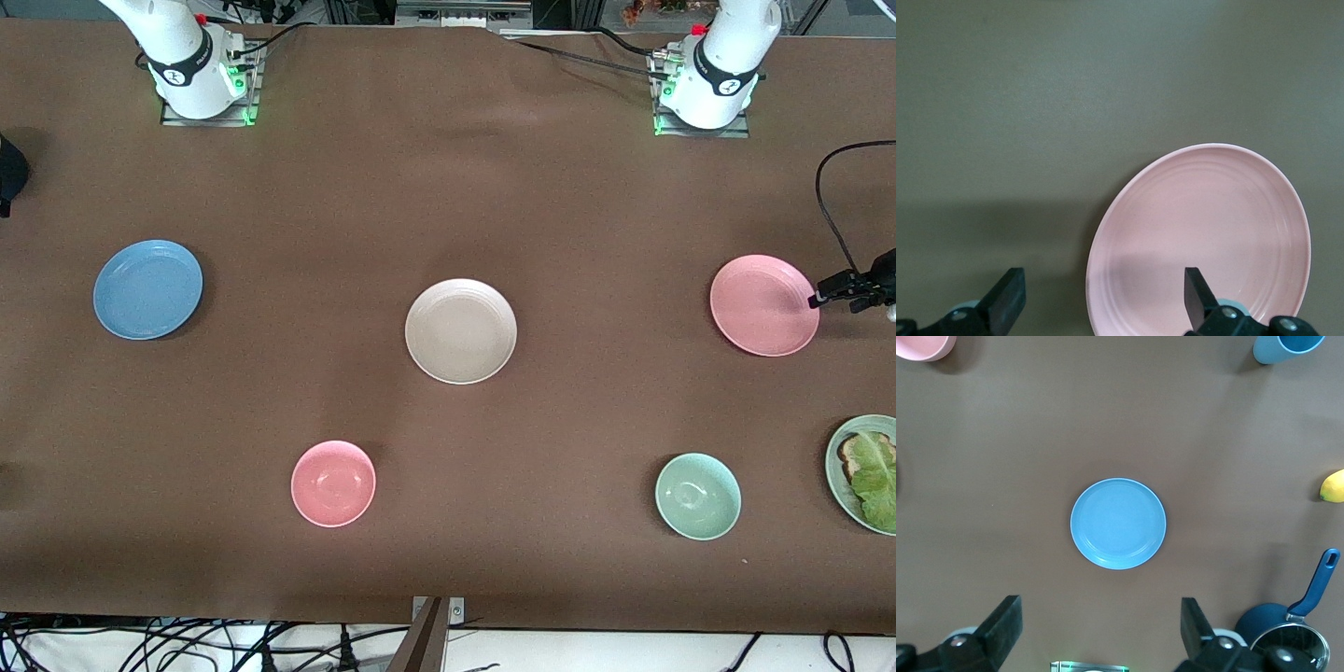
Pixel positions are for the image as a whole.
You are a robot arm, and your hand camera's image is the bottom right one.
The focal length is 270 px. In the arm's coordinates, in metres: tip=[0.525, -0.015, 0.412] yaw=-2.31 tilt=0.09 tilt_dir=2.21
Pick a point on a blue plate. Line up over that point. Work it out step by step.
Blue plate: at (1118, 524)
Spot straight below the gripper: (1118, 494)
Gap right in the image ≈ 0.000 m
Gap up in the image ≈ -0.067 m
Image right, in the arm's axes = (cos(yaw), sin(yaw)) = (cos(-2.31), sin(-2.31)) = (-0.674, -0.739)
Image up, in the arm's axes = (-sin(yaw), cos(yaw)) = (0.739, -0.674)
Move = gap right × image right + gap up × image up = 0.000 × (-0.674, -0.739) + (-0.067) × (0.739, -0.674) = (-0.050, 0.045) m
New position = tip + move = (0.525, -0.015) + (-0.050, 0.045) = (0.475, 0.030) m
Distance to move = √((-0.050)² + 0.045²) = 0.067 m
Lined up before the move (within 0.02 m)? 0.067 ≥ 0.02, so no
